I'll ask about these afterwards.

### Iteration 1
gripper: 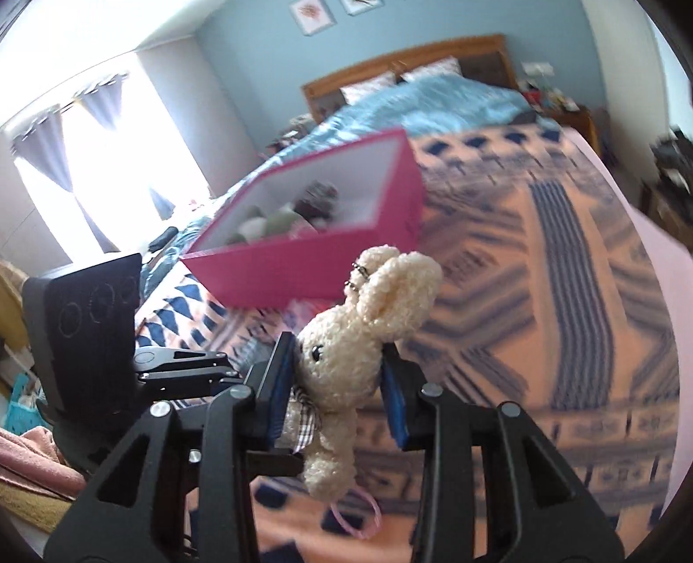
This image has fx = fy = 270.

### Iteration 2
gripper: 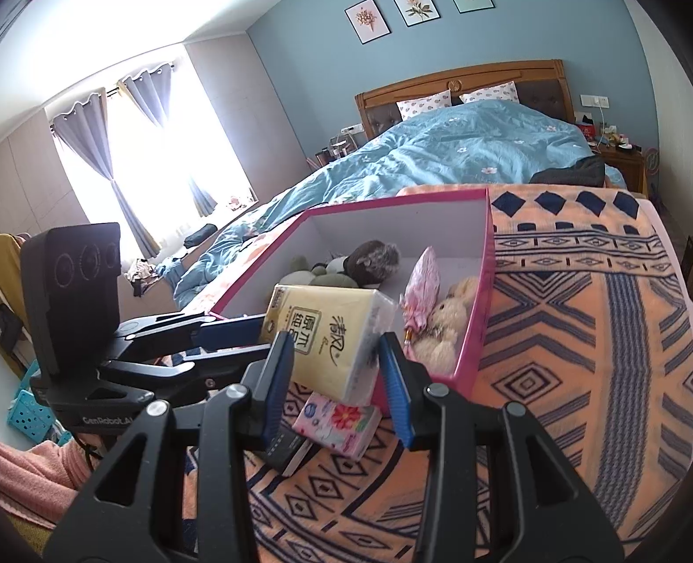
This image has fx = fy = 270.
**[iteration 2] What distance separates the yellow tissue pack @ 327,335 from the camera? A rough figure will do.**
The range from the camera to the yellow tissue pack @ 327,335 is 124 mm.

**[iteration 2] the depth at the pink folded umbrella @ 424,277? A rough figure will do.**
The pink folded umbrella @ 424,277 has a depth from the camera of 280 mm.

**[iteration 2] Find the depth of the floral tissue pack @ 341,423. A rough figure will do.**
Looking through the camera, the floral tissue pack @ 341,423 is about 224 mm away.

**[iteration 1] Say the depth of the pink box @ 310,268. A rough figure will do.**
The camera is separated from the pink box @ 310,268 by 253 mm.

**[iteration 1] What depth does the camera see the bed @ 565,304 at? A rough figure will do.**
In camera coordinates, the bed @ 565,304 has a depth of 189 mm.

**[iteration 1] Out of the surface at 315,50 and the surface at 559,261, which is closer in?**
Between the surface at 315,50 and the surface at 559,261, the lens is nearest to the surface at 559,261.

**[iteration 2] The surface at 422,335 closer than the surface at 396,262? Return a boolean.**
True

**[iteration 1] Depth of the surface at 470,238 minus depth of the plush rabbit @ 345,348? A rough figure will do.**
From the viewpoint, the surface at 470,238 is farther than the plush rabbit @ 345,348 by approximately 199 mm.

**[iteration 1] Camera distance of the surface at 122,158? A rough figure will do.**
The surface at 122,158 is at a depth of 1650 mm.

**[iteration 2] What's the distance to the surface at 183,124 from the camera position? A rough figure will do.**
The surface at 183,124 sits 1921 mm from the camera.

